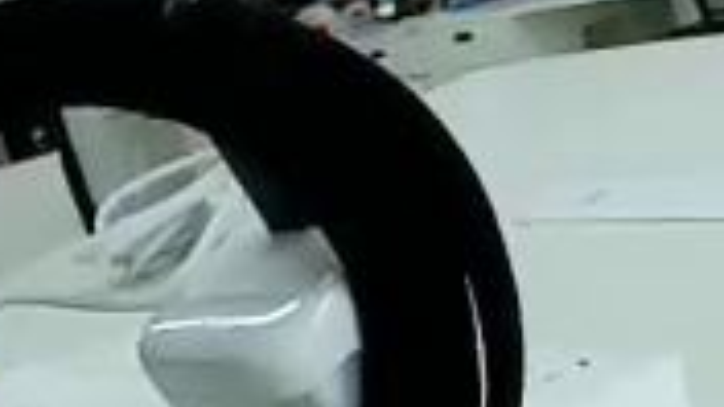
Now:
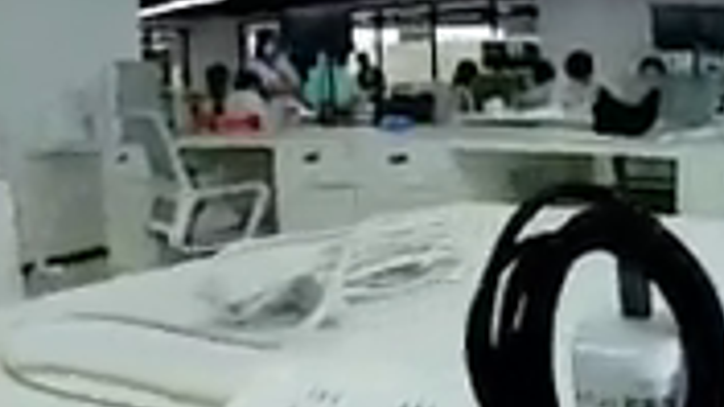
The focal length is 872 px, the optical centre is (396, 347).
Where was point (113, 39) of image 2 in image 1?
out of view
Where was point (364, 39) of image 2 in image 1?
out of view
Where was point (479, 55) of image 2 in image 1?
out of view
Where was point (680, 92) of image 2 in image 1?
out of view
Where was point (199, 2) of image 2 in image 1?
out of view
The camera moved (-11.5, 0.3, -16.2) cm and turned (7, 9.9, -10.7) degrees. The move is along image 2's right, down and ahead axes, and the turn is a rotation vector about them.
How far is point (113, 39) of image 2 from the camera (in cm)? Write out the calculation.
In image 1: out of view, so can't triangulate
Estimated depth ≈ 516.9 cm
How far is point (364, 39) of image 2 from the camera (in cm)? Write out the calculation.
In image 1: out of view, so can't triangulate
Estimated depth ≈ 516.8 cm
